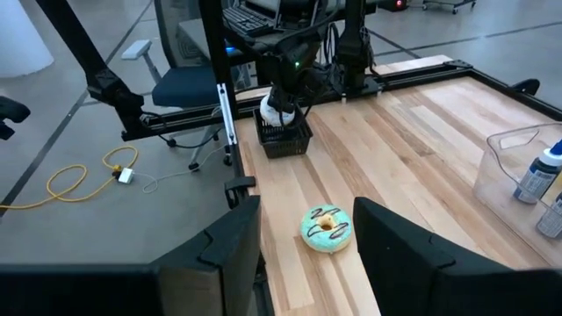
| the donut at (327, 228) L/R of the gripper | Right. |
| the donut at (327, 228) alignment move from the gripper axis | 6.2 centimetres right, then 21.2 centimetres down. |
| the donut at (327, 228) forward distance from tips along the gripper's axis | 29.9 centimetres. |
